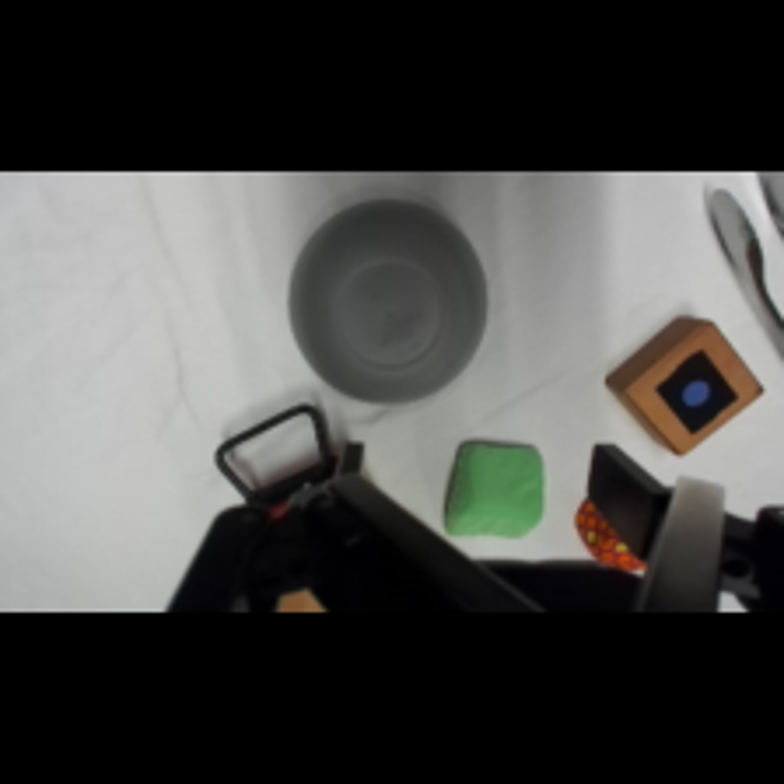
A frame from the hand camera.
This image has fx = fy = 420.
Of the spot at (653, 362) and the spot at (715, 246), the spot at (653, 362) is higher.
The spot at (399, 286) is 6 cm above the table.
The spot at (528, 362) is 0 cm above the table.
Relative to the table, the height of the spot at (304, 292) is 4 cm.
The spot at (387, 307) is 6 cm above the table.
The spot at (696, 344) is 4 cm above the table.
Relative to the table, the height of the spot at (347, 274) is 6 cm.
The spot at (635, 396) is 4 cm above the table.
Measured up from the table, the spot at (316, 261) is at 4 cm.
